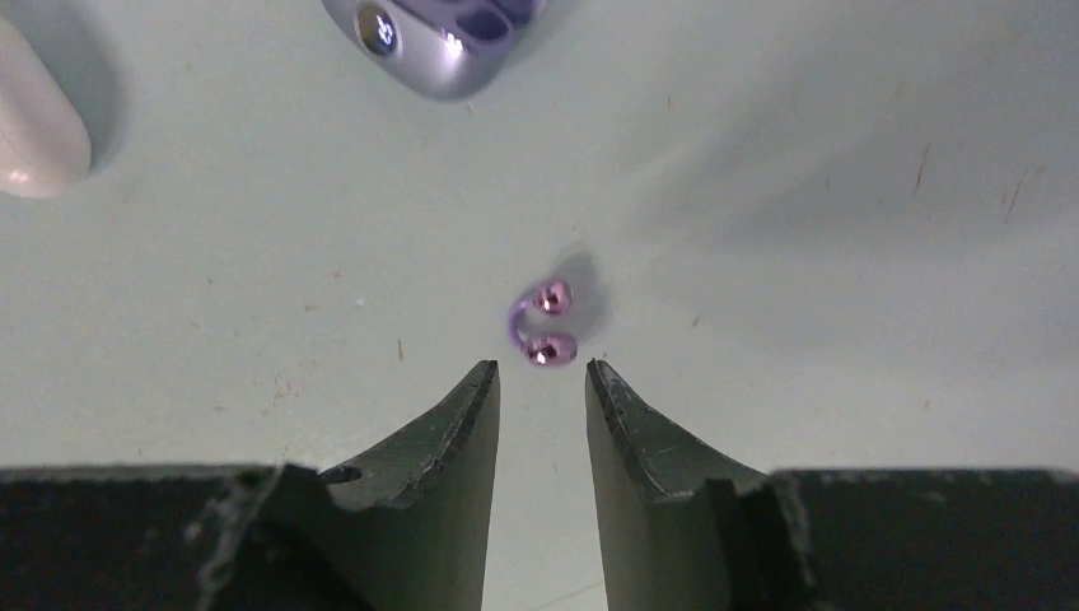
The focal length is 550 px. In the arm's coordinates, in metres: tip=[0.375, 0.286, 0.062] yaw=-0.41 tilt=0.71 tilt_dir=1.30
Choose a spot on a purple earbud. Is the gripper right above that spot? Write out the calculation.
Purple earbud: pixel (549, 349)
Going straight down, the gripper lands at: (558, 333)
Offset right in the picture ≈ -0.003 m
Offset up in the picture ≈ -0.006 m
Picture right, in the arm's axes = (cos(yaw), sin(yaw)) = (cos(-0.41), sin(-0.41)) = (0.917, -0.399)
Picture up, in the arm's axes = (-sin(yaw), cos(yaw)) = (0.399, 0.917)
Move = offset right × picture right + offset up × picture up = -0.003 × (0.917, -0.399) + (-0.006) × (0.399, 0.917) = (-0.005, -0.004) m
New position = tip + move = (0.375, 0.286) + (-0.005, -0.004) = (0.370, 0.282) m
Length of the move = √((-0.005)² + (-0.004)²) = 0.006 m
Lined up (within 0.02 m)? 0.006 < 0.02, so yes
